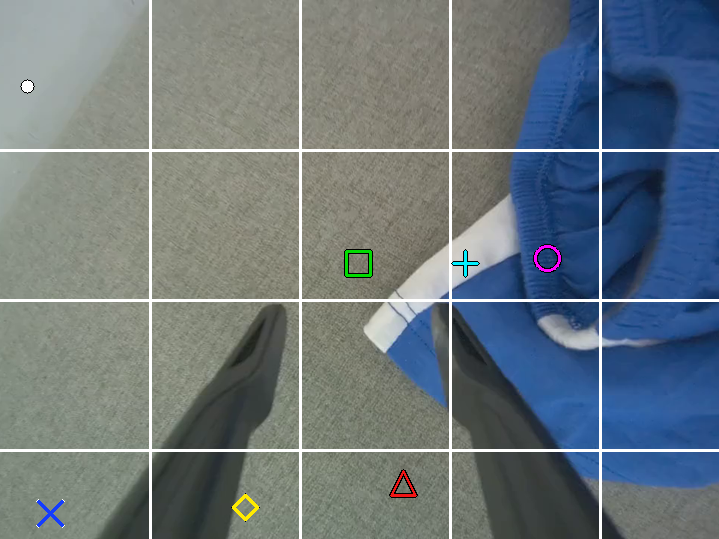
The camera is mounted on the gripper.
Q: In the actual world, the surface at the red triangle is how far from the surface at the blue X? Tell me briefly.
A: roughly 185 millimetres
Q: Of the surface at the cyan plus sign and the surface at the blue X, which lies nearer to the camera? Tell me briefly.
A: That's the surface at the cyan plus sign.
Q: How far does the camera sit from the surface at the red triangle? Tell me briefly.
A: Approximately 152 millimetres.
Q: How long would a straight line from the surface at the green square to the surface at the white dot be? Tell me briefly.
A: Estimated: 307 millimetres.
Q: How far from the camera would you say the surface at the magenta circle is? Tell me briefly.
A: I'd estimate 136 millimetres.
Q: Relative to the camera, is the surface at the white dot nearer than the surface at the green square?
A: No.
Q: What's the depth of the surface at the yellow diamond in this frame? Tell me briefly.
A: Its depth is about 163 millimetres.
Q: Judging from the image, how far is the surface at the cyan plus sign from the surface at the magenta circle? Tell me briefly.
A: 31 millimetres or so.
